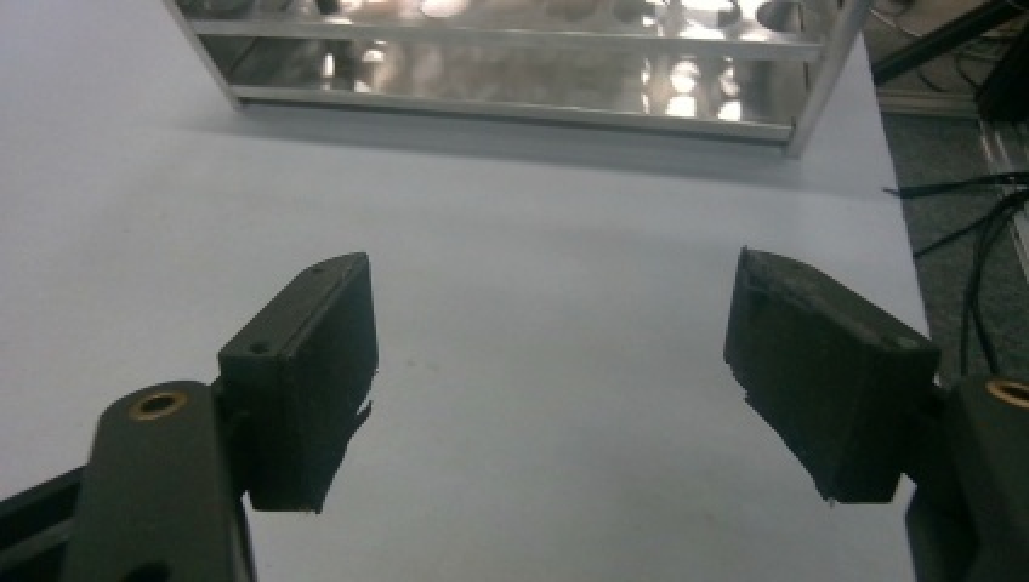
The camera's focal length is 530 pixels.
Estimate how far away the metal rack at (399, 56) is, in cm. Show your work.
Real span ≈ 24.0 cm
Opposite edges: (217, 77), (836, 77)
Span in pixels = 836 - 217 = 619 px
Distance from the camera = focal length * real span / span in pixels = 530 * 24.0 / 619 = 20.5 cm
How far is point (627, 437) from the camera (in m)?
0.142
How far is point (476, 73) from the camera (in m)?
0.211
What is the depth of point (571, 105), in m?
0.197
